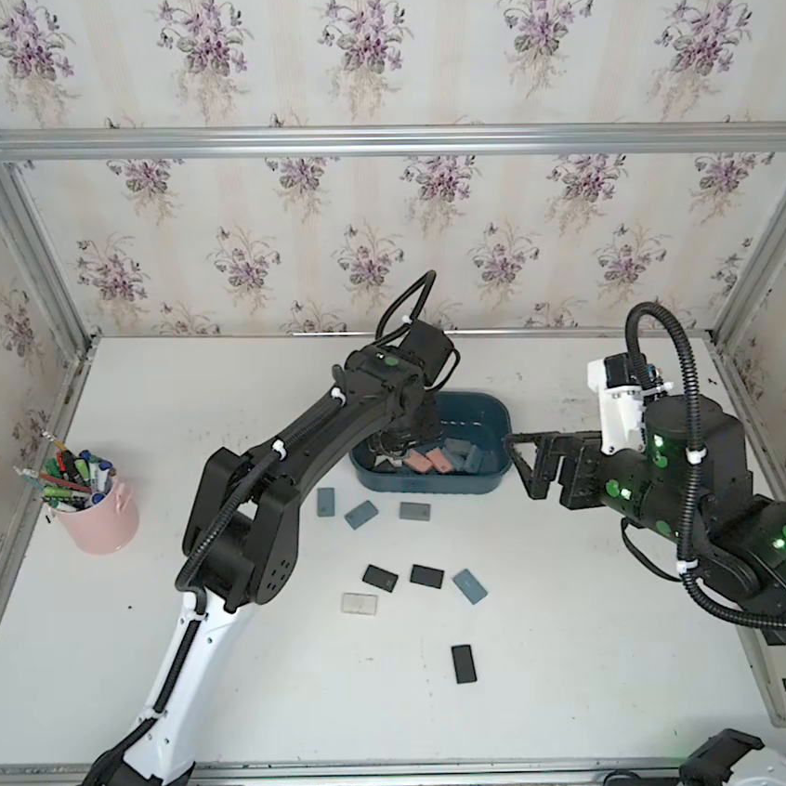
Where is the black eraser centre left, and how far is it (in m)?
(375, 575), 0.927 m
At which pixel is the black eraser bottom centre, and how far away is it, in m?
(464, 663), 0.851 m
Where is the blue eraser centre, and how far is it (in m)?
(475, 592), 0.911 m
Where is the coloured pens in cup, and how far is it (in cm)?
(71, 481), 90.6 cm
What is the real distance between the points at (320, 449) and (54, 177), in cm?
68.4
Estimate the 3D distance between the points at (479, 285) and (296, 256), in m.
0.32
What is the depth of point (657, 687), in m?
0.83
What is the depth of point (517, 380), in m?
1.16
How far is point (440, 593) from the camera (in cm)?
91.5
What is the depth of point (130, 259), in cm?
113.3
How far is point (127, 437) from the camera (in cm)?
108.5
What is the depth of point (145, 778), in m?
0.63
